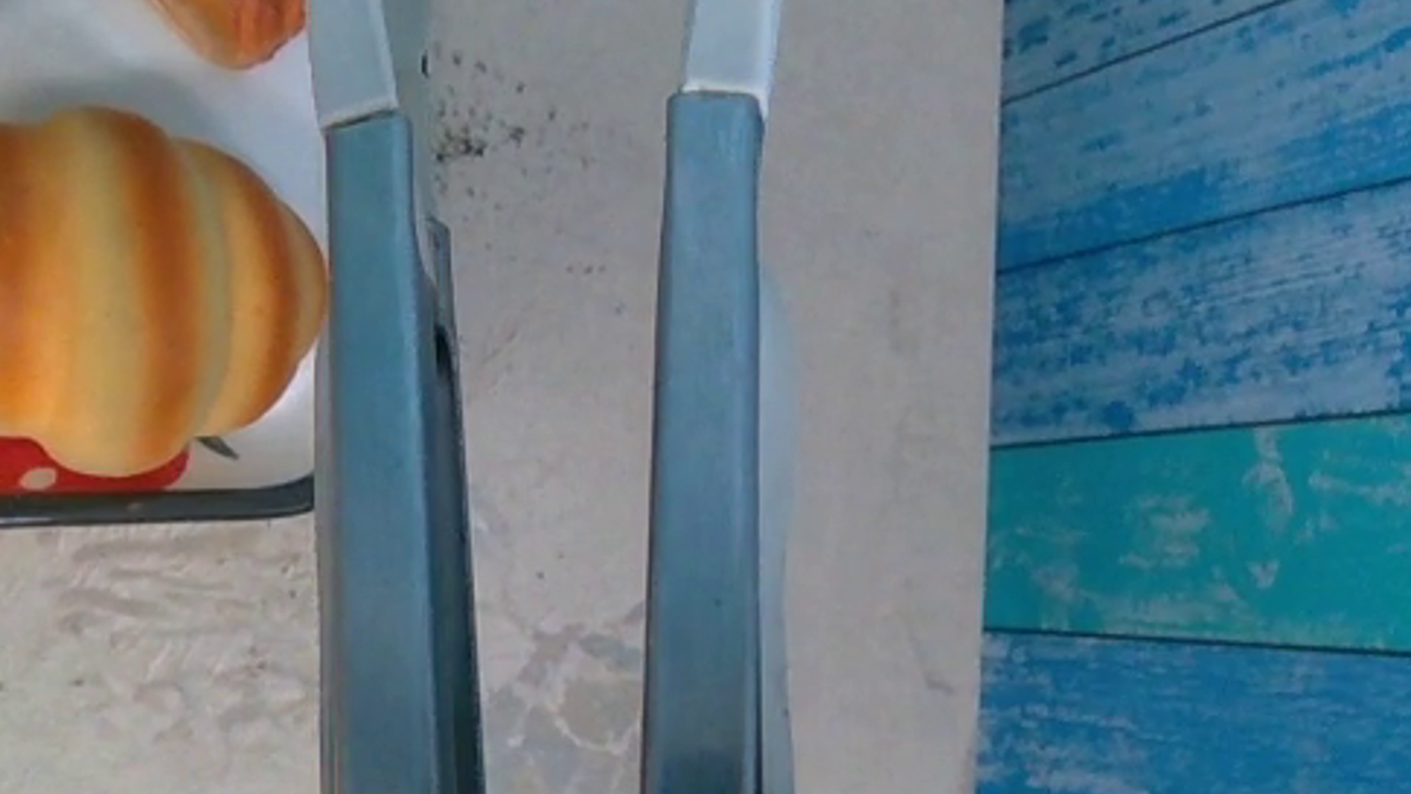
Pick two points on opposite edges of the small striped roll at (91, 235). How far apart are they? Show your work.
Actual size ~ 6.3 cm
Opposite edges: (5, 436), (141, 120)
Apparent size = sqrt((141 - 5)**2 + (436 - 120)**2) = 344 px
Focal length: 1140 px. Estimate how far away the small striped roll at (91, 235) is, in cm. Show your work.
Depth = focal length * actual size / apparent size = 1140 * 6.3 / 344 = 20.9 cm
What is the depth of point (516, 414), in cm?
30.9
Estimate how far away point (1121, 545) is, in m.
0.450
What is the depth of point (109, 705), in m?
0.246
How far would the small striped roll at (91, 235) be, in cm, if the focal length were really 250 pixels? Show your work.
Depth = focal length * actual size / apparent size = 250 * 6.3 / 344 = 4.6 cm
